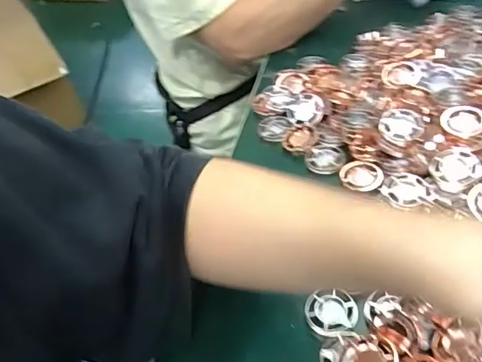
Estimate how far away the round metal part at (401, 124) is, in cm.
43.8
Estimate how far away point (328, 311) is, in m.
0.341
